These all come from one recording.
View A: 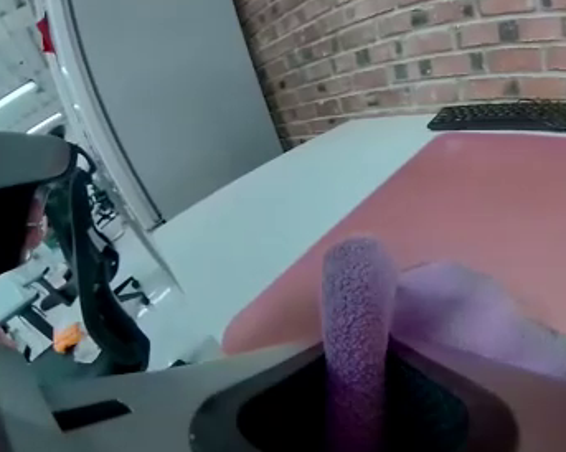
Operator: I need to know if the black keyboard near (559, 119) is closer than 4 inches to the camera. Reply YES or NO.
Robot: NO
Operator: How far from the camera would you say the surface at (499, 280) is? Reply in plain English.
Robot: Around 4.7 inches.
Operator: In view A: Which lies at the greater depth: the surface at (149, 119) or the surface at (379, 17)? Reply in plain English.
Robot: The surface at (149, 119) is deeper.
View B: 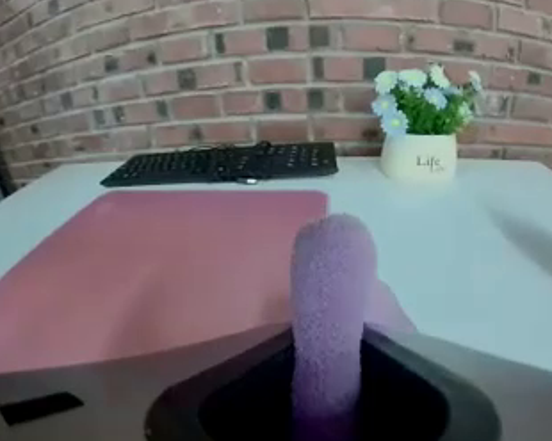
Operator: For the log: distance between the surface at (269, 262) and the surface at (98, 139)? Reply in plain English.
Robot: Looks like 24.1 inches.
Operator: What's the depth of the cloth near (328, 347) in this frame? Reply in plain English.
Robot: Depth: 3.4 inches.
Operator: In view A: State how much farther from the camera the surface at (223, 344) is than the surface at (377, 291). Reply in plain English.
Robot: Something like 3.9 inches.
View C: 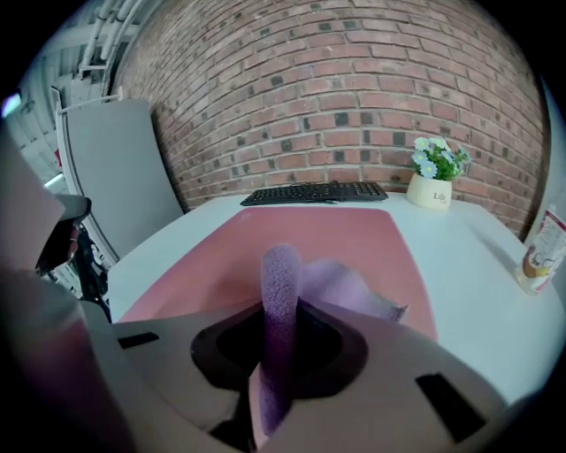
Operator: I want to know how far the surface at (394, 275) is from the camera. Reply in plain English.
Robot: Approximately 5.2 inches.
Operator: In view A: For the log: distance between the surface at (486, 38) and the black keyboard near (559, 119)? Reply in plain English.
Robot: Roughly 9.3 inches.
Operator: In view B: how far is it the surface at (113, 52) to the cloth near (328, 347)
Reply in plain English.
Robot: That's roughly 27.1 inches.
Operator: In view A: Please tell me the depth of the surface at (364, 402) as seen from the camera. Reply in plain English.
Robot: It's roughly 3.2 inches from the lens.
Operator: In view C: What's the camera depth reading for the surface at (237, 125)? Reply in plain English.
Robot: I'd say 17.1 inches.
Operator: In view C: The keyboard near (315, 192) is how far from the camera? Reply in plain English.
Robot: 14.6 inches, roughly.
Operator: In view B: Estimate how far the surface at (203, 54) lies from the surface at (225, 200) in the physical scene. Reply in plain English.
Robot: ~12.2 inches
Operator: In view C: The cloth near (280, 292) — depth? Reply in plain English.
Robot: The camera is 3.4 inches from the cloth near (280, 292).
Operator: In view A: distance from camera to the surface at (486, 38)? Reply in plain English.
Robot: Somewhere near 11.9 inches.
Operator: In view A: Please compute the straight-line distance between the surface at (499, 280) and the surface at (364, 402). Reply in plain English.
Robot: It's about 4.7 inches.
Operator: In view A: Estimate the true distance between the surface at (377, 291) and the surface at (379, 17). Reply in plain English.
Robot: My estimate is 25.9 inches.
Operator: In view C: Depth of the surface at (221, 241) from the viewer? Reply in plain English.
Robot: About 10.6 inches from the camera.
